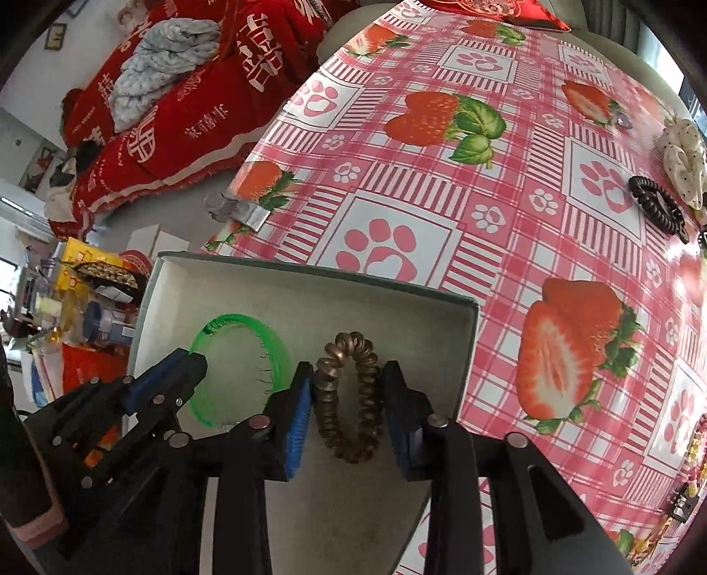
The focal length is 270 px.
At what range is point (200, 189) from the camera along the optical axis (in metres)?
1.076

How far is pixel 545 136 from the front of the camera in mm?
130

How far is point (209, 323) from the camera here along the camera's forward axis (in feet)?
0.514

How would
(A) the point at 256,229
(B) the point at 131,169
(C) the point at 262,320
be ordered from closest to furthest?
(C) the point at 262,320 → (A) the point at 256,229 → (B) the point at 131,169

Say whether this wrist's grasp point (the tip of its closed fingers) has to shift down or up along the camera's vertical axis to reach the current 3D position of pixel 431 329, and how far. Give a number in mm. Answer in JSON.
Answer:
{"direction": "up", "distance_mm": 24}

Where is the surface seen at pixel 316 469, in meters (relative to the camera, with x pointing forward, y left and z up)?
(0.125, 0.016, -0.089)

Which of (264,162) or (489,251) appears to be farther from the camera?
(264,162)

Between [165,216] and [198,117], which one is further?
[165,216]

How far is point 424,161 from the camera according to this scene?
154 millimetres

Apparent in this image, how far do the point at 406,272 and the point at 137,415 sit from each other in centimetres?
16.4

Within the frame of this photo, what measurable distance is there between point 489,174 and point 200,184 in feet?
4.359

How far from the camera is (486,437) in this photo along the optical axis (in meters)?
0.074

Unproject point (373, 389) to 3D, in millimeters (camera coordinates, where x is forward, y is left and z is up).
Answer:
(118, -12, -39)

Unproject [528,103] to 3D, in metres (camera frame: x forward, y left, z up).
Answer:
(0.140, -0.150, 0.164)

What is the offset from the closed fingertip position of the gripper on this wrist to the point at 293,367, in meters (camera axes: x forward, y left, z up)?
(0.013, 0.030, 0.002)

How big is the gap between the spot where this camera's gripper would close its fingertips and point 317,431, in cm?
3.5

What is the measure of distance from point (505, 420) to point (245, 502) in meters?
0.119

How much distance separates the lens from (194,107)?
65.9 cm

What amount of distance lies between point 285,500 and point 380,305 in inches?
4.94

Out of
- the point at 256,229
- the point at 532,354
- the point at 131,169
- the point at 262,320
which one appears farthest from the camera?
the point at 131,169

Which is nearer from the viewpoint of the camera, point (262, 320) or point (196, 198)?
point (262, 320)

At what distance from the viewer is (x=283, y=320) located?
151mm

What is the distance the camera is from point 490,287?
126 mm

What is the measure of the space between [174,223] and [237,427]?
135.6 centimetres

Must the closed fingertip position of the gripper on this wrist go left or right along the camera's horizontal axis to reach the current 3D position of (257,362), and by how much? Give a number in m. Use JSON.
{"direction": "left", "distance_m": 0.053}

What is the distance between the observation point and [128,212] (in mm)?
1312

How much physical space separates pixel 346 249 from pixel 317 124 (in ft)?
0.434
